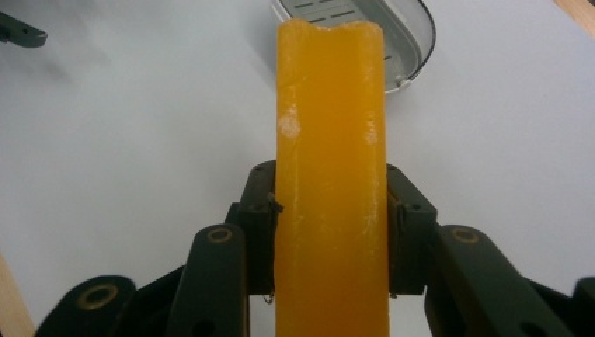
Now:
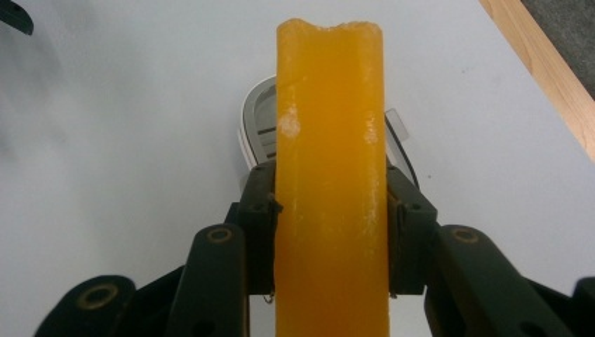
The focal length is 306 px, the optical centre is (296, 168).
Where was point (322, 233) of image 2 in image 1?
moved
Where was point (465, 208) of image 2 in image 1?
[467, 68]
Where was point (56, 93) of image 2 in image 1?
[94, 24]
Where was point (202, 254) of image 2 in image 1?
on the gripper
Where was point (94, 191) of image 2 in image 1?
[145, 98]
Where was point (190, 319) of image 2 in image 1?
on the gripper
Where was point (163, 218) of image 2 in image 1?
[210, 110]
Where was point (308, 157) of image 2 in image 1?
moved
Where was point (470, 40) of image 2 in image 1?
out of view
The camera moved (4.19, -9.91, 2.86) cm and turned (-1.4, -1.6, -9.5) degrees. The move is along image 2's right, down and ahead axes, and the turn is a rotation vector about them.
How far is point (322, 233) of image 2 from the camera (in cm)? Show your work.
Same point in image 1: it moved, so can't triangulate
Depth ~ 8.1 cm
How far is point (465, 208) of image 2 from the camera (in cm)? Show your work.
Same point in image 1: (467, 68)
Lens distortion: small
With the camera's turn undone = (467, 68) rotated by (1.4, 1.6, 9.5) degrees = (495, 89)
Shift in y = 89 - 208 = -119 px
Pixels from centre = 89 - 168 = -79 px
Depth = (focal length * move down - pixels from centre * move ahead) / shift = (306 * (-9.91) - (-79) * 2.86) / (-119) = (-3032.46 - (-225.94)) / (-119) = -2806.52 / (-119) = 23.6 cm
